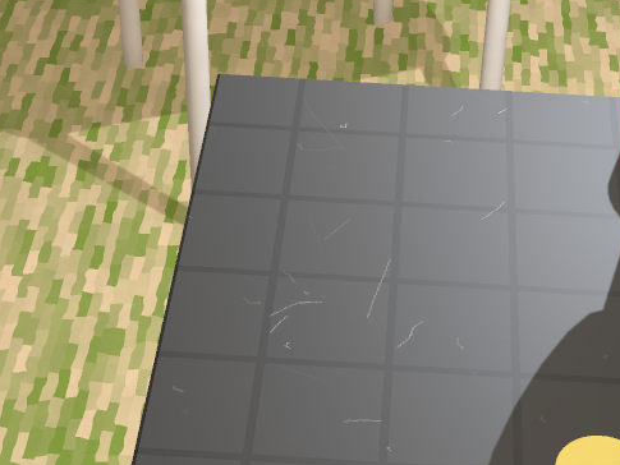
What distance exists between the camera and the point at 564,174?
789 millimetres

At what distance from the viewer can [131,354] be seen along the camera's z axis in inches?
70.28

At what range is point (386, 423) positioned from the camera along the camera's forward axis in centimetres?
66.0

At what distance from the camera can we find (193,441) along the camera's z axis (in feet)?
2.140

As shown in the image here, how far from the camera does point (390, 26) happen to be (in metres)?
2.303

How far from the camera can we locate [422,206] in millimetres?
769

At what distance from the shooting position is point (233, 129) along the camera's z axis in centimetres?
81.5

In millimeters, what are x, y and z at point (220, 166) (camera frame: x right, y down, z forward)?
(-46, -34, 791)

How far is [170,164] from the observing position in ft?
6.724

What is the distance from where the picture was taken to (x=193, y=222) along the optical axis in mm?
758

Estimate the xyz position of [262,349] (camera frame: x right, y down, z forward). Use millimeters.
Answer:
(-21, 52, 693)
